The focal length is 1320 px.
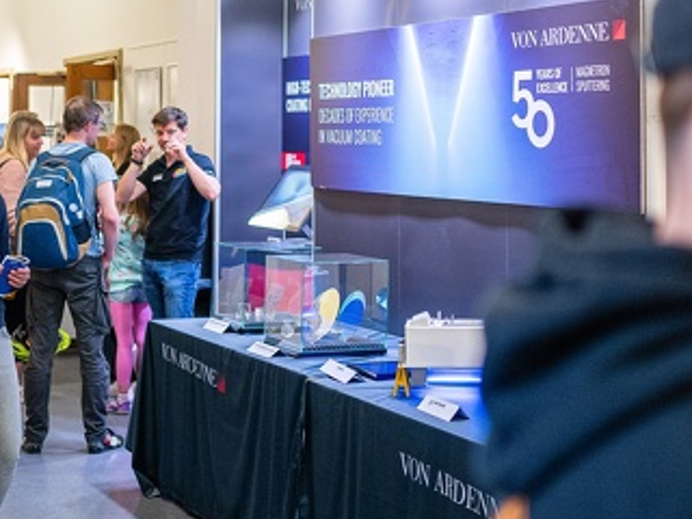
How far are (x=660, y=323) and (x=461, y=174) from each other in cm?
443

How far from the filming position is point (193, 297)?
261 inches

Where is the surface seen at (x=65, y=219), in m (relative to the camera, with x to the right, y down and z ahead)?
(-1.07, -0.16, 5.14)

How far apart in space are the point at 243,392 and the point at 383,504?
3.43 feet

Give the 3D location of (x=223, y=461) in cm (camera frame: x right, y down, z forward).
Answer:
(-43, 71, 472)

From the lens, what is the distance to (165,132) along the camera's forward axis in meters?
6.39

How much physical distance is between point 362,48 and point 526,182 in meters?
1.44

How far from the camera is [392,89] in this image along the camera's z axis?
5.48 m

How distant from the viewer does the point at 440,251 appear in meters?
5.40

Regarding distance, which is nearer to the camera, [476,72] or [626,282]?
[626,282]

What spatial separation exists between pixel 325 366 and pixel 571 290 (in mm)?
3498

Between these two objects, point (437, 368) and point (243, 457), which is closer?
point (437, 368)

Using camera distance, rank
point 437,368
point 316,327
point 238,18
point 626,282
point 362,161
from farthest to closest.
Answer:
point 238,18 → point 362,161 → point 316,327 → point 437,368 → point 626,282

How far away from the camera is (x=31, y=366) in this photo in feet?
19.8

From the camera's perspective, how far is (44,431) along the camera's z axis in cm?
618

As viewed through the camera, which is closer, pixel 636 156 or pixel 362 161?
pixel 636 156

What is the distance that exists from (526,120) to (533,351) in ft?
13.0

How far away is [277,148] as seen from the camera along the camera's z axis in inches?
278

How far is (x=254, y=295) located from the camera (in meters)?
5.09

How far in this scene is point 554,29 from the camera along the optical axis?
14.3ft

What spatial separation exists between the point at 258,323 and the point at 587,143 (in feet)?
4.86

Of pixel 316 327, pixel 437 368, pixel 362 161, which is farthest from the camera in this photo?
pixel 362 161

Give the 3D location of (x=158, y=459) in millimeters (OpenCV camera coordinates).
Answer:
(-744, 799, 5390)
